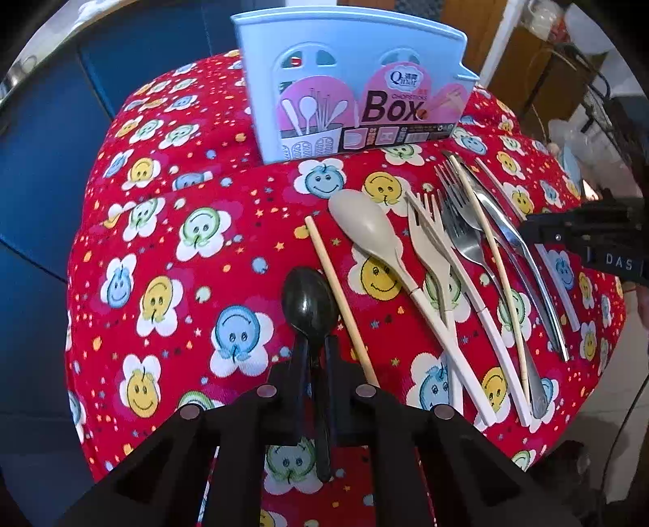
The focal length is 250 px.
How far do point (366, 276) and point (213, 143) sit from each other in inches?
6.85

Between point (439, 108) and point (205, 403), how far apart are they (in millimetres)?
262

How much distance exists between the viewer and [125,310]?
126 mm

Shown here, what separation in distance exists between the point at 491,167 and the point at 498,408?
19.8cm

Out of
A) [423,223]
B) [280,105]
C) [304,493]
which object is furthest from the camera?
[423,223]

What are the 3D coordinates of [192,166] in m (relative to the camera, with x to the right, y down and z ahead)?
(-0.110, -0.096, 0.182)

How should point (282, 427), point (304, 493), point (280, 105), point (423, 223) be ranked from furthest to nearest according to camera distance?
point (423, 223)
point (280, 105)
point (304, 493)
point (282, 427)

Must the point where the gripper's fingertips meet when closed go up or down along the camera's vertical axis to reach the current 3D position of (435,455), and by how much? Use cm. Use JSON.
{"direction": "down", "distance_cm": 1.6}

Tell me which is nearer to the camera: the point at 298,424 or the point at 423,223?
the point at 298,424

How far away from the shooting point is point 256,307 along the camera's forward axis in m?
0.130

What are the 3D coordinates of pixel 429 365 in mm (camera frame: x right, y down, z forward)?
(59, 47, 119)

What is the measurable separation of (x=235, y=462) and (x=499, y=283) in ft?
0.554

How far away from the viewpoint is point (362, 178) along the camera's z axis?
15.9cm

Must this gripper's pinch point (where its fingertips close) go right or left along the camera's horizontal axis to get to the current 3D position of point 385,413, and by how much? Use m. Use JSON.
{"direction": "right", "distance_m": 0.021}

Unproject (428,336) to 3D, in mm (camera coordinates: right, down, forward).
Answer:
(60, 32, 125)

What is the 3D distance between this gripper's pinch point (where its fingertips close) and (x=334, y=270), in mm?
40

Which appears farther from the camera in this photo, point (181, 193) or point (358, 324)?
point (181, 193)

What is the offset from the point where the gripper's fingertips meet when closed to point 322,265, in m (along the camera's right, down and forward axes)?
(0.002, -0.042, 0.007)

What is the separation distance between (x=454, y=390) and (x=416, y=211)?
0.110 meters

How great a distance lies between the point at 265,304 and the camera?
0.428ft

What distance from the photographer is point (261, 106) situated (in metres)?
0.126

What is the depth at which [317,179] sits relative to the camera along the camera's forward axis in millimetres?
159

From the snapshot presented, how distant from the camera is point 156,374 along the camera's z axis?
11.5 cm

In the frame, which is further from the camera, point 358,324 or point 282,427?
point 358,324

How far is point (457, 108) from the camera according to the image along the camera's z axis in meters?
0.155

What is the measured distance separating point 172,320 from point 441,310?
15.2cm

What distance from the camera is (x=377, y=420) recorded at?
2.59 inches
